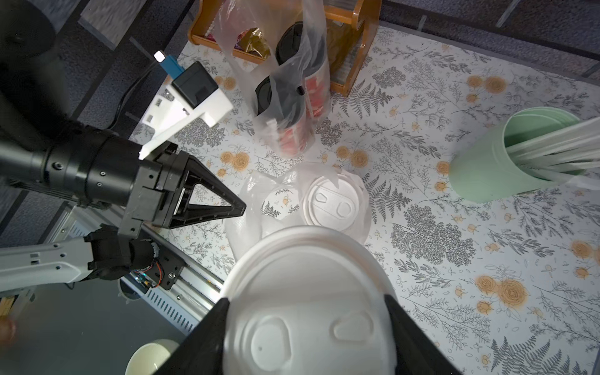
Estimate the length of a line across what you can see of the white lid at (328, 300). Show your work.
Real size ≈ 6.5 cm
Opposite edges: (229, 300), (383, 300)
Apparent size = 383 - 229 = 154 px
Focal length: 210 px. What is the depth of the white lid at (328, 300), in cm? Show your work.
Distance from the camera = focal length · real size / apparent size = 210 · 6.5 / 154 = 8.9 cm
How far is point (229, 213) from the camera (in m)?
0.25
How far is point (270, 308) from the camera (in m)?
0.09
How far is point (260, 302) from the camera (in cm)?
9.1
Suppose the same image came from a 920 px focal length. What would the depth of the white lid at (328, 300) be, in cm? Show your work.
Distance from the camera = focal length · real size / apparent size = 920 · 6.5 / 154 = 38.8 cm
